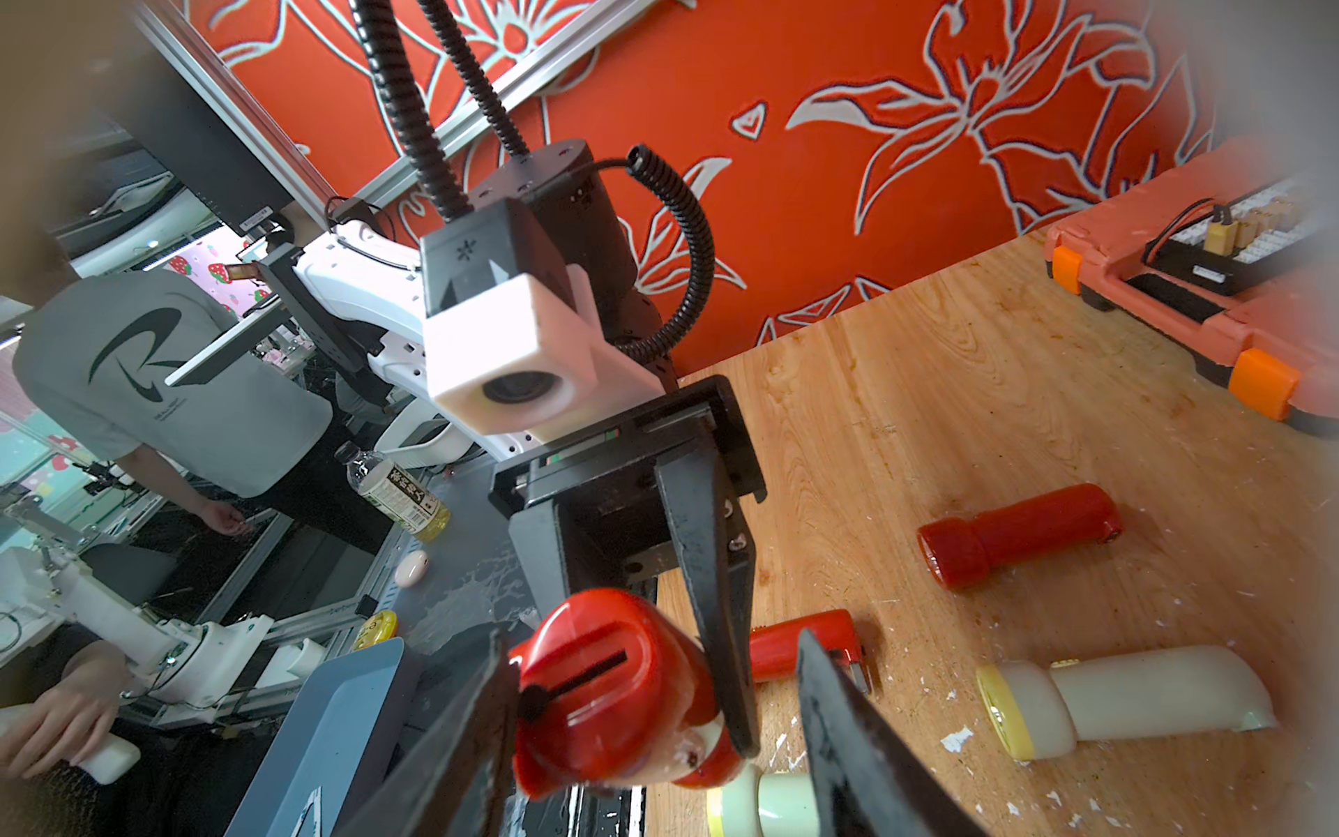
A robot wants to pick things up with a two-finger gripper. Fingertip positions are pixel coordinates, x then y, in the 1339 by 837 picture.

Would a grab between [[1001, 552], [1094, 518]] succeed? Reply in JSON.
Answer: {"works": false, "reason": "too_narrow"}

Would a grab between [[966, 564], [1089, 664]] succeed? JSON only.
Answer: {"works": false, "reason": "finger_hits_object"}

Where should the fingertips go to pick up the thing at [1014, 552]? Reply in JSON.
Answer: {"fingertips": [[983, 505], [1050, 591]]}

